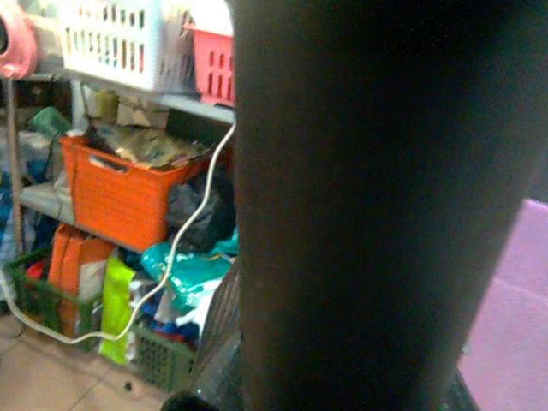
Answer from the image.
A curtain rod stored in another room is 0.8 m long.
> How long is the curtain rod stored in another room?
The curtain rod is 0.8 m long.
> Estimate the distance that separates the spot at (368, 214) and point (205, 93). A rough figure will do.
0.65 metres.
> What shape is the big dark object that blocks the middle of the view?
It looks like a thick column that narrows slightly towards the bottom.
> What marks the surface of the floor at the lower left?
Tile grout lines
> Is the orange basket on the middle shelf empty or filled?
It is filled with things that reach up to its rim.
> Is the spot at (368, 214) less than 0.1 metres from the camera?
Yes.
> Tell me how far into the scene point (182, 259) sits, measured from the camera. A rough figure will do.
0.75 metres.
